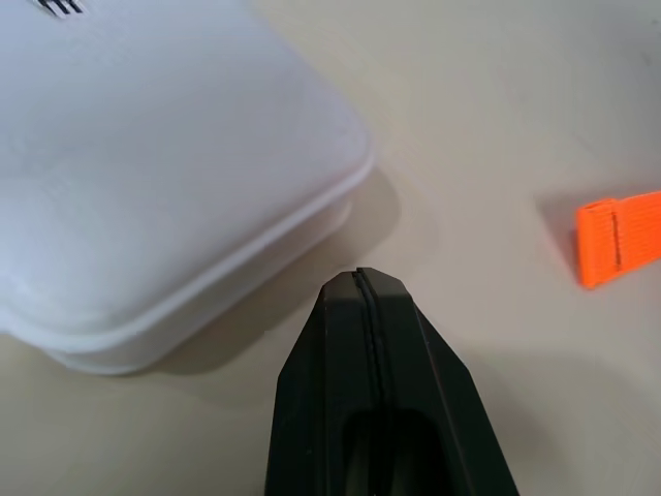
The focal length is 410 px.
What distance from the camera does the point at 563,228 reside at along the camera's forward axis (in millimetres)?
130

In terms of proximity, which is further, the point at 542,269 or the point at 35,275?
the point at 542,269

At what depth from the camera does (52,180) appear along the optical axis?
0.08 metres

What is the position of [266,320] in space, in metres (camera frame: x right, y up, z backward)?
(-0.013, -0.017, -0.092)

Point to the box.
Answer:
(155, 154)

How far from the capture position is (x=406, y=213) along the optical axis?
11.7cm

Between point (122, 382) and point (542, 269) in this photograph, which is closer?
point (122, 382)

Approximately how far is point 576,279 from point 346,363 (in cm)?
9.5

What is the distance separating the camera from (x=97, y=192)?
0.255 ft

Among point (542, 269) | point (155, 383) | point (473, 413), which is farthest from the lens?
point (542, 269)

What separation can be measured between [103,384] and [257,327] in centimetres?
3.2

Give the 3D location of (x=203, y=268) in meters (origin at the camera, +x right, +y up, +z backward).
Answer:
(-0.025, -0.004, -0.083)

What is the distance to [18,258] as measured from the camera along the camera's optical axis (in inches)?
2.83

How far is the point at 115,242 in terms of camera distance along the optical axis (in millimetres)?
76

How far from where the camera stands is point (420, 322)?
69mm

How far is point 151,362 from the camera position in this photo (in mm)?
82

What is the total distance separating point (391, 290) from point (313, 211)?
0.03 meters

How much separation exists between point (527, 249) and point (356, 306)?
7.6 centimetres
